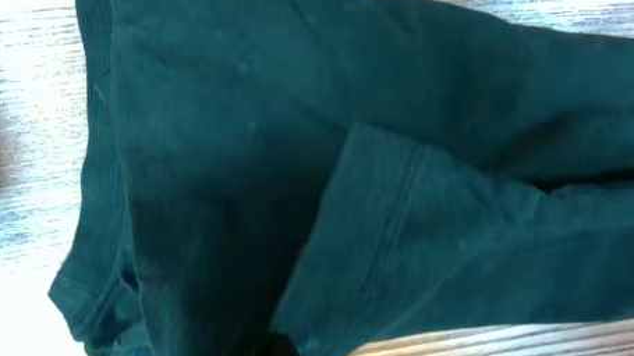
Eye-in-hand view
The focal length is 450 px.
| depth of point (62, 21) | 0.158 meters |
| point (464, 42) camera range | 0.196 meters |
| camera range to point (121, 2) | 0.156 meters |
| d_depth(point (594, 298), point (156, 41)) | 0.099 meters |
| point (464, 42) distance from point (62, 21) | 0.158 meters |
